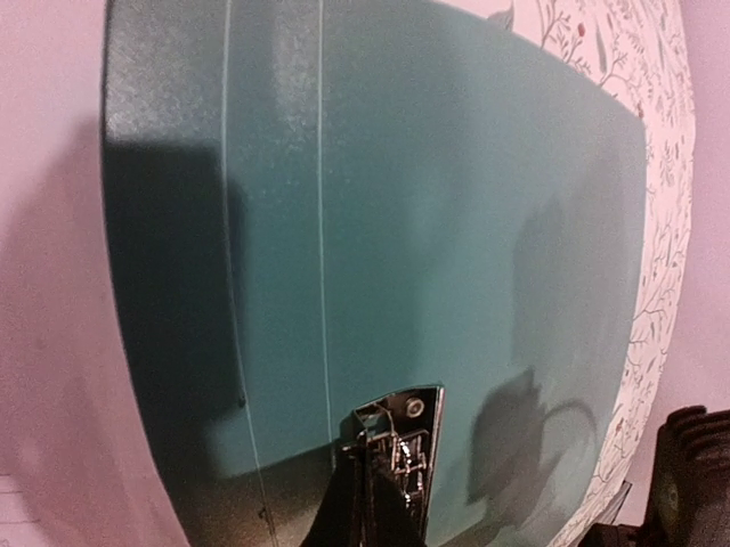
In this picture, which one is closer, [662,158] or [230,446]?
[230,446]

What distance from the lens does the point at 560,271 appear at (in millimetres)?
141

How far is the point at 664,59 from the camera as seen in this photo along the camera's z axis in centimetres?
23.0

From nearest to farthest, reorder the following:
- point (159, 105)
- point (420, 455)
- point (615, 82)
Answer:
point (159, 105) → point (420, 455) → point (615, 82)

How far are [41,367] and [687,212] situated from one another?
0.48 metres

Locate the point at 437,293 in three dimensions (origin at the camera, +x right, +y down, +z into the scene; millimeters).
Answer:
(20, 7, 102)

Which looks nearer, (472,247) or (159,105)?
(159,105)

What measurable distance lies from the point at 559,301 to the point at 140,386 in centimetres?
14.7

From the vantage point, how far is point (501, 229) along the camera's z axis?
0.377 ft

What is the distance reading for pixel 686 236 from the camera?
315 millimetres

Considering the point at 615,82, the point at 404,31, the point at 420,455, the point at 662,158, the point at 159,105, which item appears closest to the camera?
the point at 159,105

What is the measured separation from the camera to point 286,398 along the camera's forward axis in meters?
0.08

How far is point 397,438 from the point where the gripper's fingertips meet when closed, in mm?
13

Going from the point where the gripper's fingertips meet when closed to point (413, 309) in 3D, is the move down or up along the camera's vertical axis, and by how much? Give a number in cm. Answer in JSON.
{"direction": "up", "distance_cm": 4.2}

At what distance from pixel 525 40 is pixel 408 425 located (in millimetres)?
132

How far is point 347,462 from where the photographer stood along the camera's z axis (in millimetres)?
85

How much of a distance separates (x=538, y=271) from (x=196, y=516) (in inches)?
5.15

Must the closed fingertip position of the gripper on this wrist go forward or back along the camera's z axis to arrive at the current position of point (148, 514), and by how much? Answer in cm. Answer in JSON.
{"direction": "back", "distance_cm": 2.7}

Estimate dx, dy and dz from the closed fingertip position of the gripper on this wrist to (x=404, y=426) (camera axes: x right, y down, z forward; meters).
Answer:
(0.011, -0.008, 0.009)

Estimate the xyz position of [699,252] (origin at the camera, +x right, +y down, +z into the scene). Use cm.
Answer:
(38.7, -1.7, 32.9)

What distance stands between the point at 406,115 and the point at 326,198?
30 mm

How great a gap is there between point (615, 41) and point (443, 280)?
0.622 feet

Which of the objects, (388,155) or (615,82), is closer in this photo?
(388,155)

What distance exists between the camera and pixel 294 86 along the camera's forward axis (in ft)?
0.24

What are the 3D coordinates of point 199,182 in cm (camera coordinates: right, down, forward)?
(-3.0, -1.5, 6.6)

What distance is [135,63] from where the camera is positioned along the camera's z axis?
54 mm

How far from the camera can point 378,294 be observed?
0.09 metres
